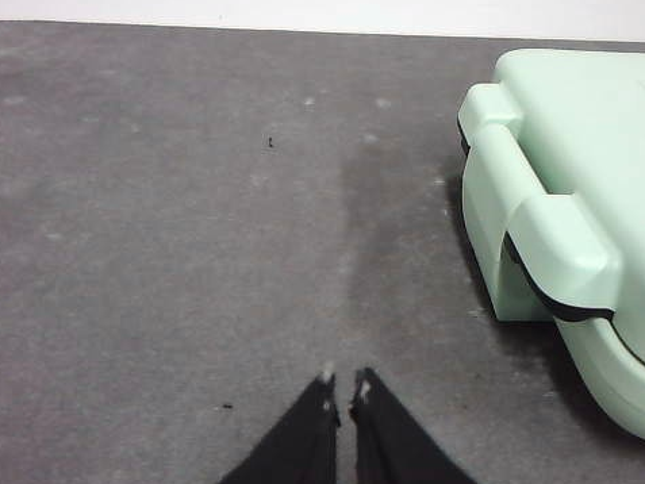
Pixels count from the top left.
(1) distance camera the point at [436, 181]
Use cm. Round it. Digits only.
Solution: 42
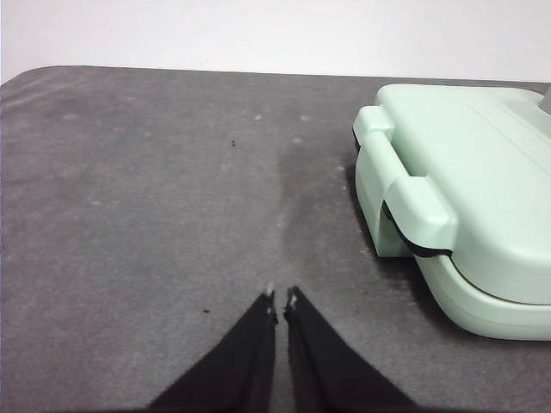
(2) distance camera the point at [175, 355]
Use cm. Round it. Digits only.
Solution: 23
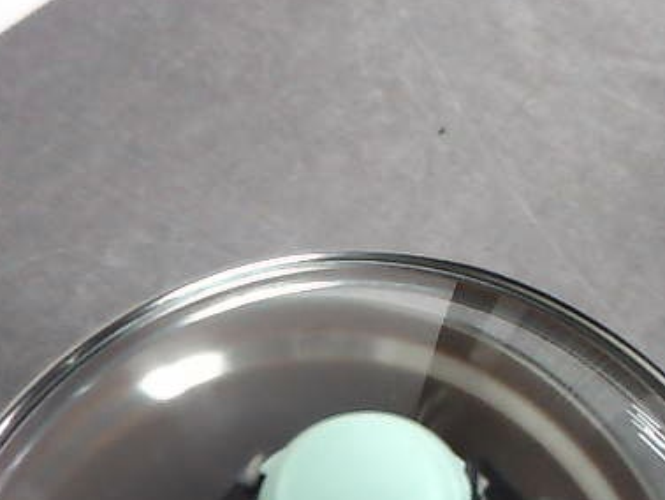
(3) distance camera the point at [157, 358]
Use cm. Round it. Digits only.
Solution: 17
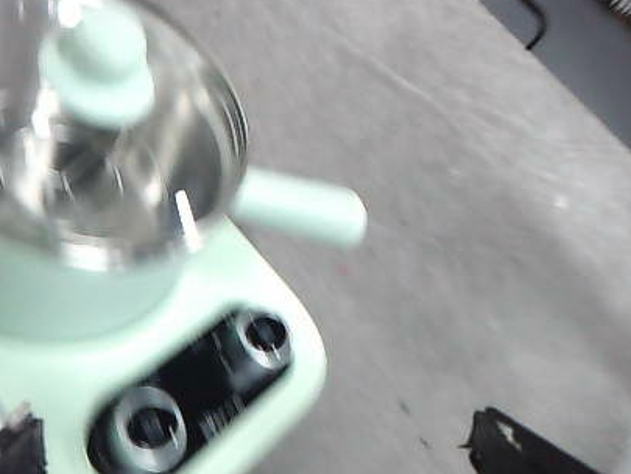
(4) distance camera the point at [575, 100]
Use cm. Round it. Digits only.
Solution: 85
